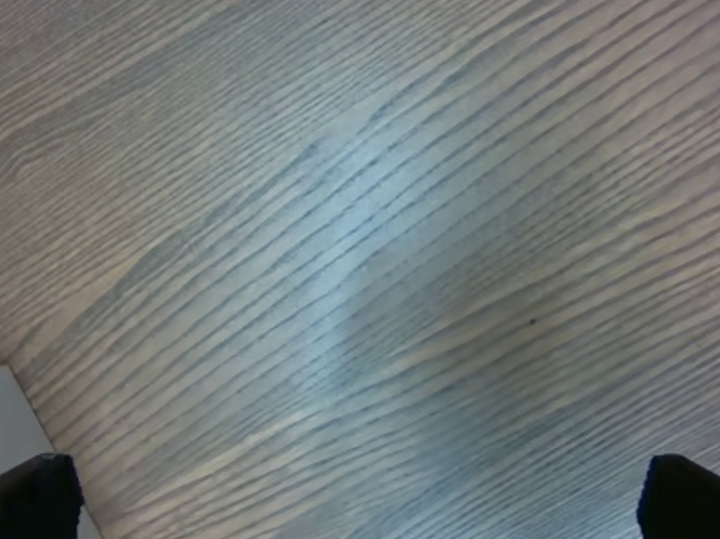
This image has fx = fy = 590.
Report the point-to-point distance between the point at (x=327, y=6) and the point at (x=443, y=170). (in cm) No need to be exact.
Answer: 11
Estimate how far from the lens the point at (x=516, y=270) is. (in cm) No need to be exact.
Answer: 31
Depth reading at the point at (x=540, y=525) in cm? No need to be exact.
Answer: 32
